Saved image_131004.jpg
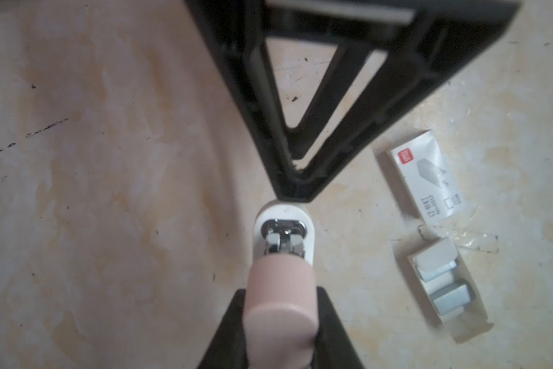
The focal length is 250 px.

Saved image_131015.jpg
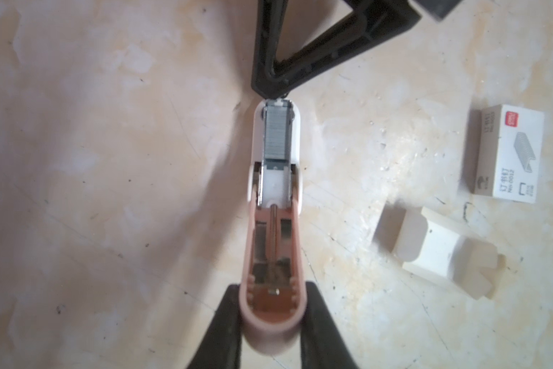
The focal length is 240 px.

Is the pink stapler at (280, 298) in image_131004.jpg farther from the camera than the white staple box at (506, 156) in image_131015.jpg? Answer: no
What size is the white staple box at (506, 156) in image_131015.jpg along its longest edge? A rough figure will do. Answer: 55 millimeters
